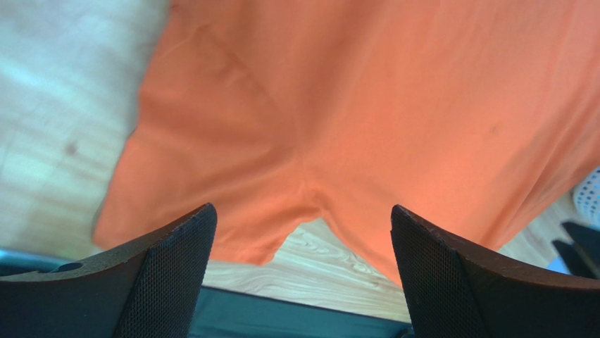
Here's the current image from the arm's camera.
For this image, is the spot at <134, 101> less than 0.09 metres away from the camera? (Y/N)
N

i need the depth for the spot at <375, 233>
367 millimetres

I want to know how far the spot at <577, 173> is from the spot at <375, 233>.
414 millimetres

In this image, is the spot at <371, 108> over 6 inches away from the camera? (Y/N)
Y

